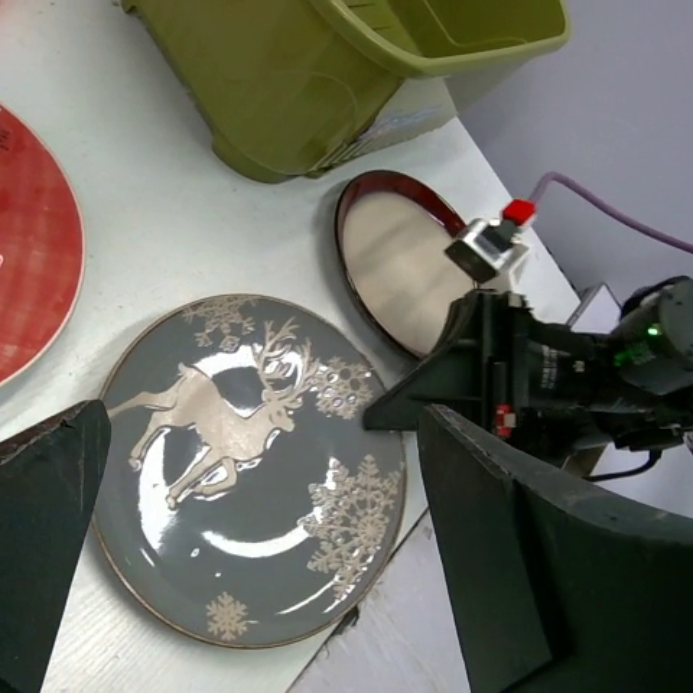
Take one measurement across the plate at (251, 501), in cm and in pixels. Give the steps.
Real size ~ 22.3 cm
Edges: (237, 645), (267, 297)
Size in the image = sqrt((267 - 237)**2 + (645 - 297)**2) = 349 px
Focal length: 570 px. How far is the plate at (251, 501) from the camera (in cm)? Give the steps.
Depth = focal length * real size / size in the image = 570 * 22.3 / 349 = 36.4 cm
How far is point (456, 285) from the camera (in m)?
0.58
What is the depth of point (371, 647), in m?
0.38
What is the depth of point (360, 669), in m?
0.37
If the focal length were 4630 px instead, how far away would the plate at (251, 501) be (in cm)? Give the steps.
Depth = focal length * real size / size in the image = 4630 * 22.3 / 349 = 295.8 cm
